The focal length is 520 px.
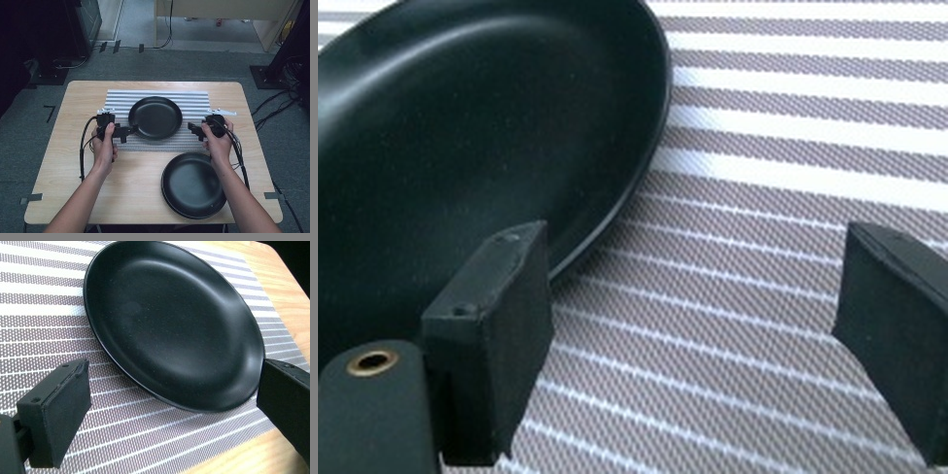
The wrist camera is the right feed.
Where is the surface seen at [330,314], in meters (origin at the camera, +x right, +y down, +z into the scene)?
(-0.113, 0.029, 0.198)

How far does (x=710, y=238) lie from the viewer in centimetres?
18.1

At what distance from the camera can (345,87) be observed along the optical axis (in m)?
0.273

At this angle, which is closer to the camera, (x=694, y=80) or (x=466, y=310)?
(x=466, y=310)

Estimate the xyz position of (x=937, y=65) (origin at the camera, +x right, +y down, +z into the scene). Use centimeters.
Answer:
(11.5, -6.5, 19.0)

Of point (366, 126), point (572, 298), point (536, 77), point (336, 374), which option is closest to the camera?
point (336, 374)

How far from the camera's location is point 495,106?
0.786 ft

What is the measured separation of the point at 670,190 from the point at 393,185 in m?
0.126

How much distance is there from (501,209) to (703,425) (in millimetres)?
112

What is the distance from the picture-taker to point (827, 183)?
17.9 centimetres

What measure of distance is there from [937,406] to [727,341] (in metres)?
0.089

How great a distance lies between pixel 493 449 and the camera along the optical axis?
0.074 meters

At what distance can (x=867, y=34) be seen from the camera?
20.9 centimetres

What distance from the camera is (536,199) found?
0.202 m

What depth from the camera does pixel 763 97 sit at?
0.207 metres

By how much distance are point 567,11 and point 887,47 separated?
14.4 centimetres

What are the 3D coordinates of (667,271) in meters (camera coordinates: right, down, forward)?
(0.012, 0.012, 0.179)

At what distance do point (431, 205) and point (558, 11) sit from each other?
0.111m

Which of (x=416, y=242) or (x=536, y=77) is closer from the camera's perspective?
(x=416, y=242)

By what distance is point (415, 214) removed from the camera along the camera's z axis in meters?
0.220

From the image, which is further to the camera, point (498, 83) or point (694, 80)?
point (498, 83)

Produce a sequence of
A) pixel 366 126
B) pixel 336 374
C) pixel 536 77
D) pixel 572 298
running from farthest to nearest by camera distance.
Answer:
pixel 366 126, pixel 536 77, pixel 572 298, pixel 336 374
